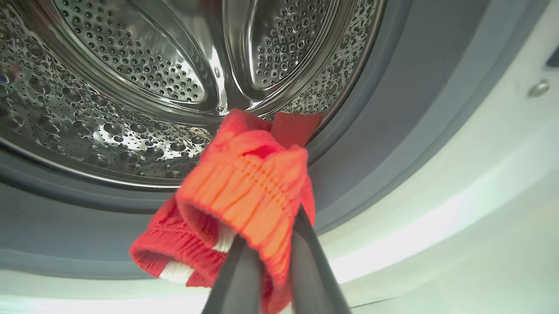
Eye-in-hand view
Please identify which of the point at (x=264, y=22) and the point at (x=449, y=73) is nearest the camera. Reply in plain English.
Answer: The point at (x=449, y=73) sits closer.
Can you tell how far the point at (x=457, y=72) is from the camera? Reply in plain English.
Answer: That's 6.7 cm.
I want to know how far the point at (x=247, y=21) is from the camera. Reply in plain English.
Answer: Roughly 34.0 cm.
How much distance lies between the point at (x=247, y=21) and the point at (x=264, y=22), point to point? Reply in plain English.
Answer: My estimate is 2.8 cm.
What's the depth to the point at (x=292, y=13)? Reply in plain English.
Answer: 34.5 cm from the camera.
